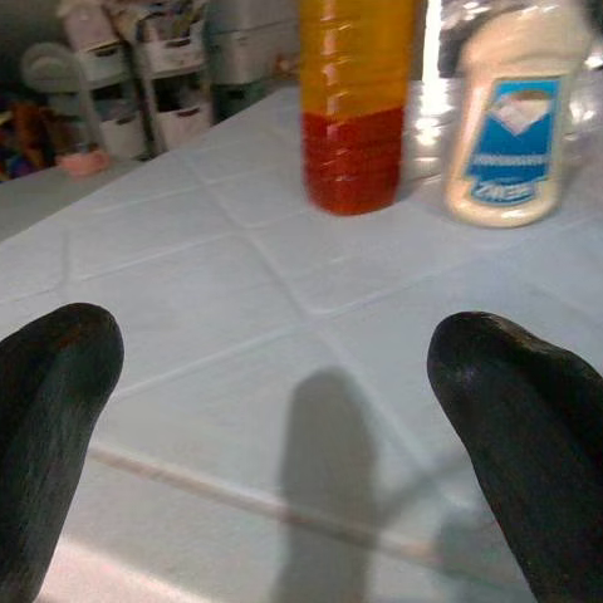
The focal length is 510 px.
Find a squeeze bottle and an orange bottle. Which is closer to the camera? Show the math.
Squeeze bottle: pixel (523, 59), depth: about 23.7 cm
Orange bottle: pixel (356, 40), depth: about 26.8 cm
Depths: 23.7 < 26.8
Closer: squeeze bottle
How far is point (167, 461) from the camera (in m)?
0.167
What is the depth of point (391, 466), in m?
0.157
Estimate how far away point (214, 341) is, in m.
0.221
